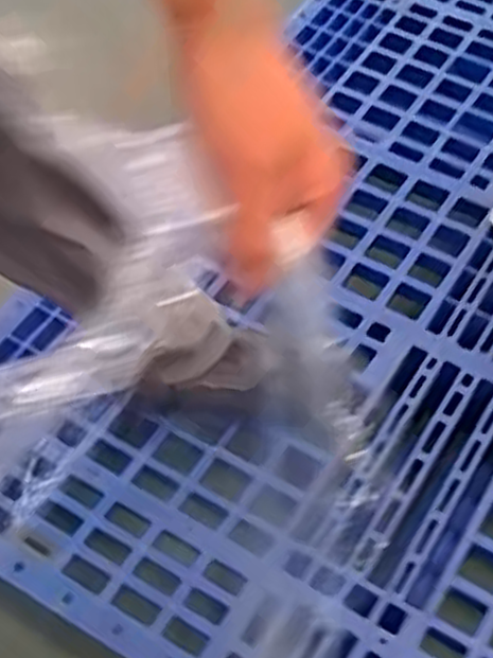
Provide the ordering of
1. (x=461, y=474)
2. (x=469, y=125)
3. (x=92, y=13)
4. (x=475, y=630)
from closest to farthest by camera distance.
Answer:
(x=475, y=630) → (x=461, y=474) → (x=469, y=125) → (x=92, y=13)

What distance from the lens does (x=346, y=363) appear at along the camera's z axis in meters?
1.019

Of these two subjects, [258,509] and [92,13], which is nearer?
[258,509]

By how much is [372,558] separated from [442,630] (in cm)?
10.3

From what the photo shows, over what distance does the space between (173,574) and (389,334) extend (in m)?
0.406

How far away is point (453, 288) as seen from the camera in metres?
1.093

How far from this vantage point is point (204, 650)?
0.798 metres

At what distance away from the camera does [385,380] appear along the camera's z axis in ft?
3.275

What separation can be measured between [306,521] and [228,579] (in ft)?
0.352

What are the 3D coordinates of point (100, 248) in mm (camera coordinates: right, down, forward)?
(-118, -63, 681)

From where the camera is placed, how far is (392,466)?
0.932 metres

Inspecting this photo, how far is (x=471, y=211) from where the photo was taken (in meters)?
1.184

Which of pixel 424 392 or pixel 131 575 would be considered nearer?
pixel 131 575

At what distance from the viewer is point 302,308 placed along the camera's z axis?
107.5 cm

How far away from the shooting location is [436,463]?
936mm

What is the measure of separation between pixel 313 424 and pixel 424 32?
77.9 cm

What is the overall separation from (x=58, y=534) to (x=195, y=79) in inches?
25.44

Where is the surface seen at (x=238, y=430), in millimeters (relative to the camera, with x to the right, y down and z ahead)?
(-10, 123, 981)

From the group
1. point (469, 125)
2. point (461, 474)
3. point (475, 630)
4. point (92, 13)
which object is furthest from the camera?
point (92, 13)

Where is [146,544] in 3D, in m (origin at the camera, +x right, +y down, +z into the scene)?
(-0.109, 0.235, 0.877)

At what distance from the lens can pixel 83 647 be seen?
3.099 feet

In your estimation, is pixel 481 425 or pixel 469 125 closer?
pixel 481 425

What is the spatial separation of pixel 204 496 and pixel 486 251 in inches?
20.13
